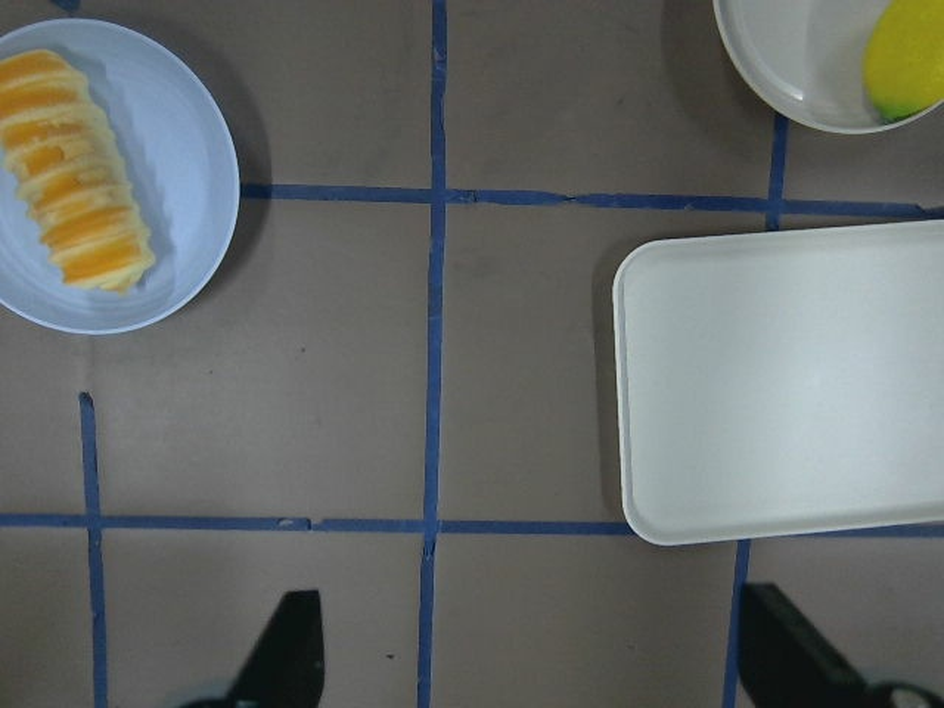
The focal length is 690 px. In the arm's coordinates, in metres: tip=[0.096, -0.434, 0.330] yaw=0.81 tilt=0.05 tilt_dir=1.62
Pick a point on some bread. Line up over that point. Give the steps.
Bread: at (56, 139)
Going straight down, the gripper lands at: (478, 399)
Error right in the picture ~ -0.257 m
Error up in the picture ~ 0.175 m
Picture right, in the arm's axes = (cos(yaw), sin(yaw)) = (cos(0.81), sin(0.81)) = (0.689, 0.724)
Picture up, in the arm's axes = (-sin(yaw), cos(yaw)) = (-0.724, 0.689)
Move = error right * picture right + error up * picture up = -0.257 * (0.689, 0.724) + 0.175 * (-0.724, 0.689) = (-0.304, -0.065) m
New position = tip + move = (0.096, -0.434) + (-0.304, -0.065) = (-0.208, -0.499) m
Distance to move = sqrt((-0.304)**2 + (-0.065)**2) = 0.311 m
Lined up to begin with (within 0.02 m)? 0.311 >= 0.02, so no
